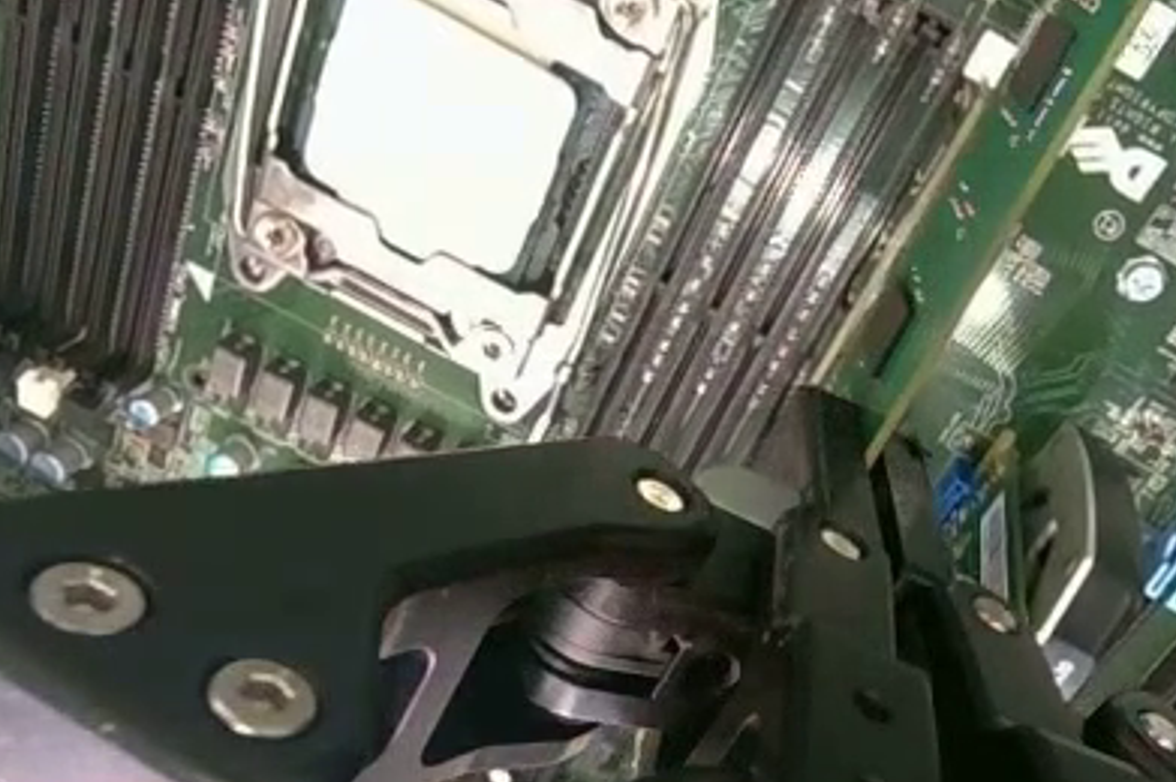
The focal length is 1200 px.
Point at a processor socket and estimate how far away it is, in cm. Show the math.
Location: (449, 118)
Endpoints: (241, 63), (659, 188)
Apparent span = sqrt((659 - 241)^2 + (188 - 63)^2) = 436 px
Physical span: about 7.8 cm
Distance from the camera = focal length * physical span / apparent span = 1200 * 7.8 / 436 = 21.5 cm
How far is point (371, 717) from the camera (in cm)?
7.5
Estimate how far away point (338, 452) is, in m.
0.256
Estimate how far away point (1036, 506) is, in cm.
19.3
